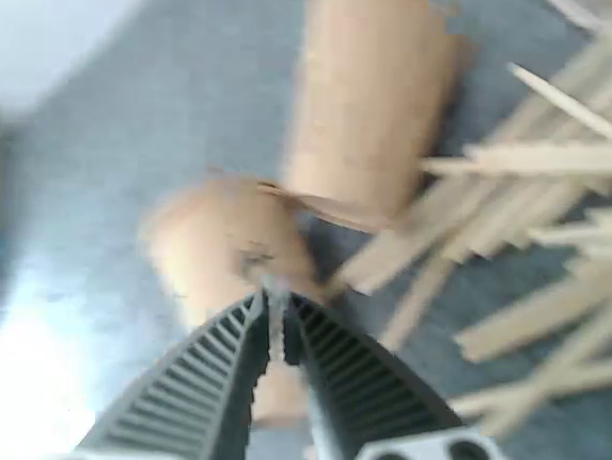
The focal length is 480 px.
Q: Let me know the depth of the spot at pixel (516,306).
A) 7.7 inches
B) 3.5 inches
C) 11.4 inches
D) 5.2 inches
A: A
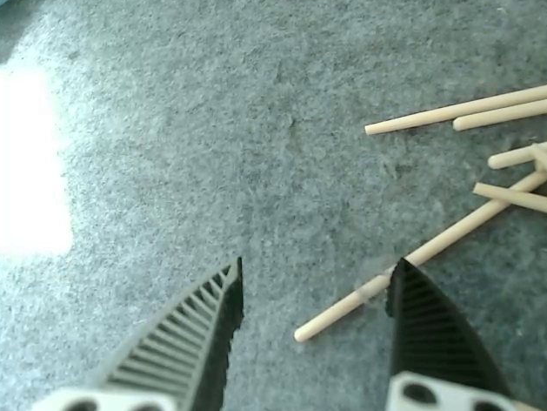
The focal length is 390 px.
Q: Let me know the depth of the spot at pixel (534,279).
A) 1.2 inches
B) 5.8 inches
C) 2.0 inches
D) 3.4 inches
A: B
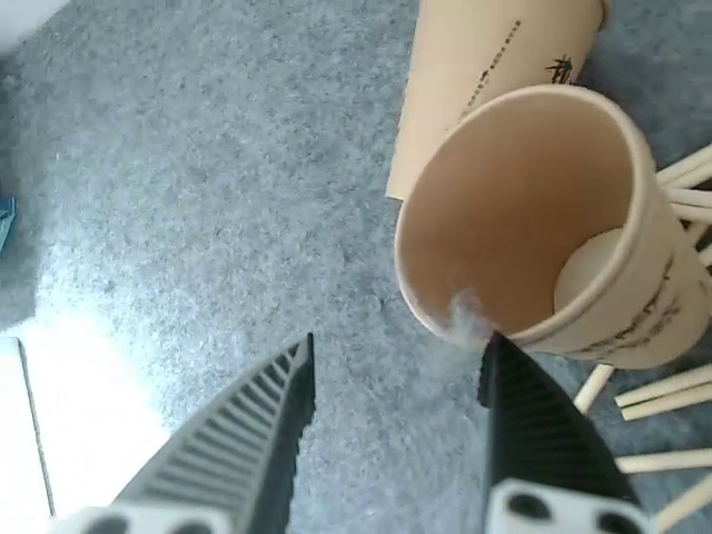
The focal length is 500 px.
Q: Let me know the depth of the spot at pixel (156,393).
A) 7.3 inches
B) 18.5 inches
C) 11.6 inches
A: C
